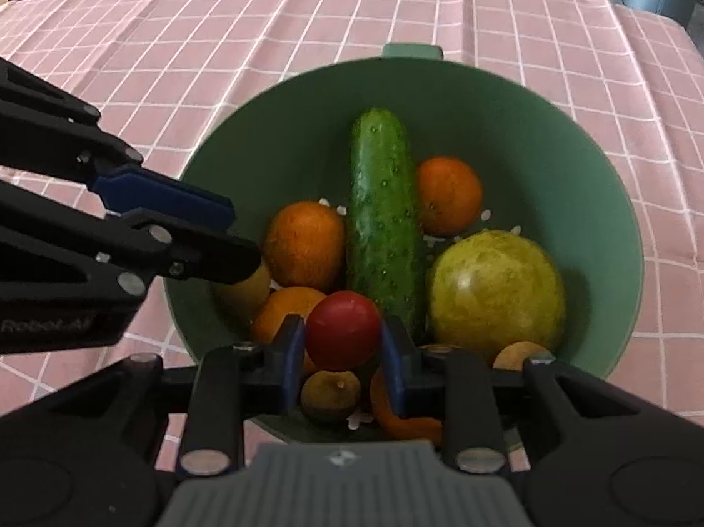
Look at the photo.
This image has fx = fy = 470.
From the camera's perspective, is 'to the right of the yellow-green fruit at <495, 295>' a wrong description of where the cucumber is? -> yes
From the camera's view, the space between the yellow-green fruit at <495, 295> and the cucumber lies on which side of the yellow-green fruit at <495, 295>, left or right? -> left
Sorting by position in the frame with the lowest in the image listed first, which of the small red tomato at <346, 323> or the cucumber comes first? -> the small red tomato
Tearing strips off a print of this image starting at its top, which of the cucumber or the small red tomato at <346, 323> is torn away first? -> the cucumber
